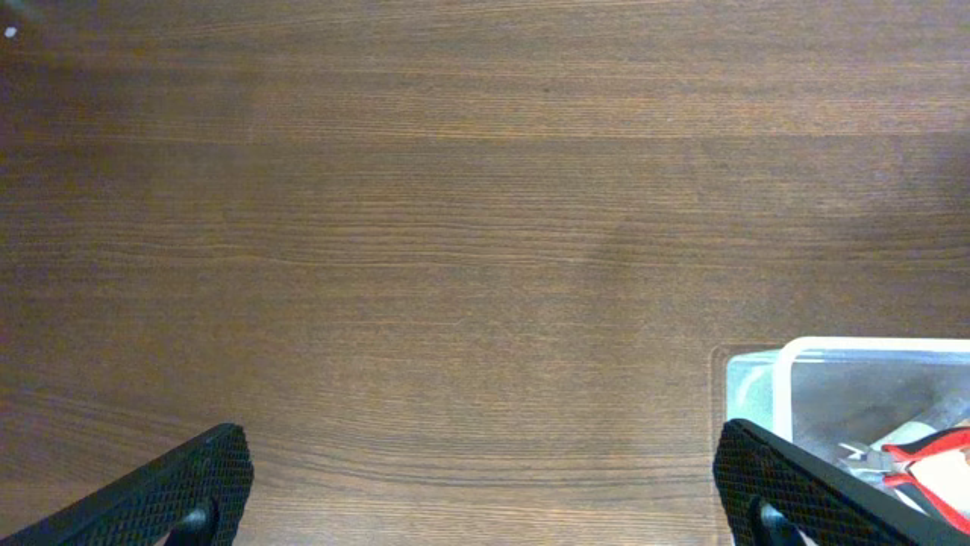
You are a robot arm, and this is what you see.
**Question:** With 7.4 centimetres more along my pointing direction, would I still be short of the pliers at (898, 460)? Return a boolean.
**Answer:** True

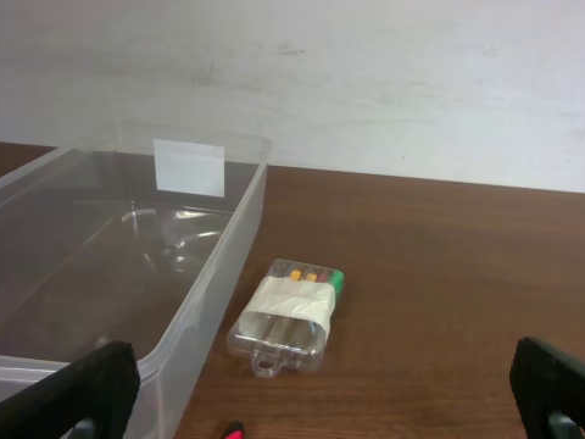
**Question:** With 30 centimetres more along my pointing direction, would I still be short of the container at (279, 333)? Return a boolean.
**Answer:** False

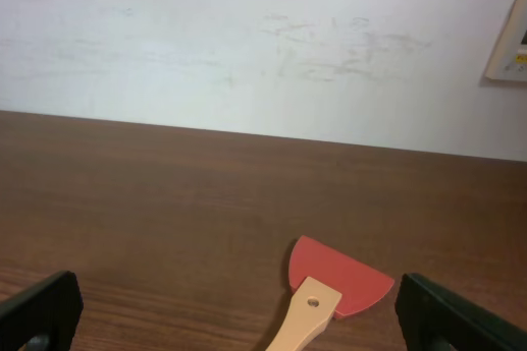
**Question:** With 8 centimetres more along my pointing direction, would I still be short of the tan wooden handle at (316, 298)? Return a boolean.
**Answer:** True

